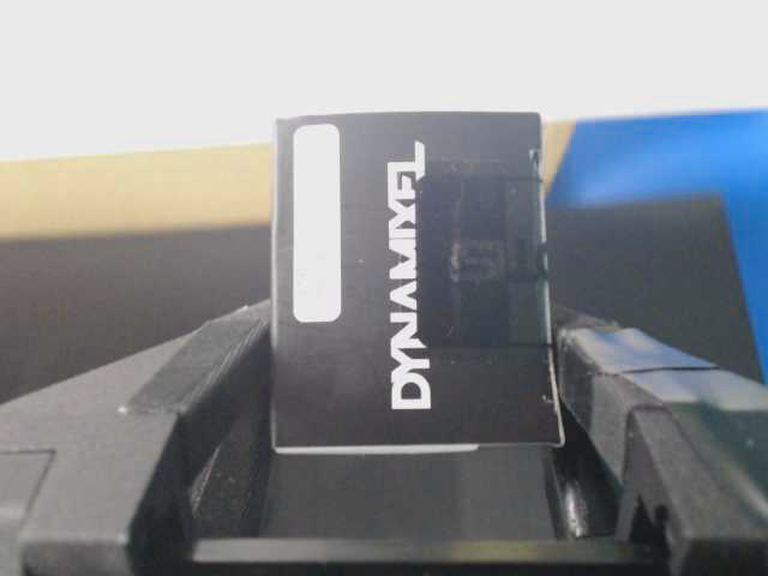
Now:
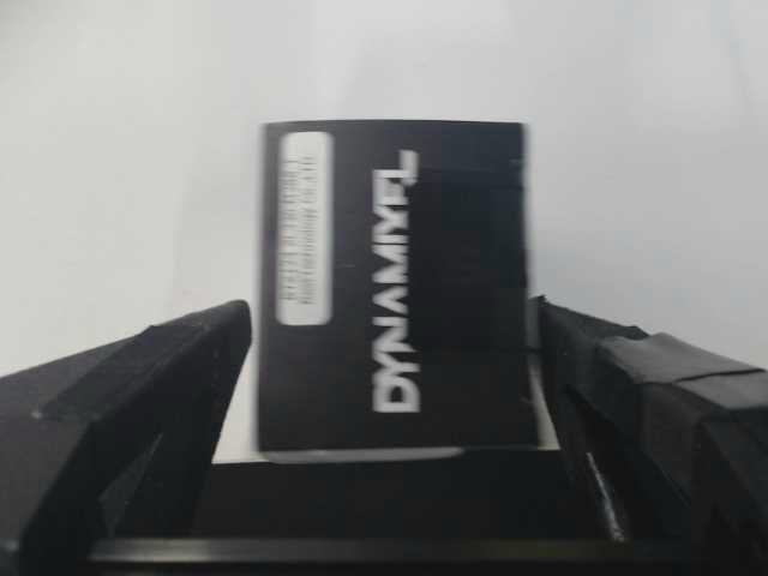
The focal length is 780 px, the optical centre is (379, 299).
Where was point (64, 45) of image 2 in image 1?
out of view
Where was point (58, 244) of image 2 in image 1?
out of view
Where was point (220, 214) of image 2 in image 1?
out of view
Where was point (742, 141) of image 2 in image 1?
out of view
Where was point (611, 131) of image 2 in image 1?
out of view
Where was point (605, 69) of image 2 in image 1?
out of view
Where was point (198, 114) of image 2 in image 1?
out of view
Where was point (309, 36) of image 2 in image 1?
out of view
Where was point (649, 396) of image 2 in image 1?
on the gripper
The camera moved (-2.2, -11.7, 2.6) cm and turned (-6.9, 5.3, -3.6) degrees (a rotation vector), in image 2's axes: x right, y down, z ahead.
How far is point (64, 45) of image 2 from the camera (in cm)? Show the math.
Same point in image 1: out of view, so can't triangulate
Depth ≈ 21.5 cm
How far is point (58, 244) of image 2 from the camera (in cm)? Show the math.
Same point in image 1: out of view, so can't triangulate
Depth ≈ 19.9 cm
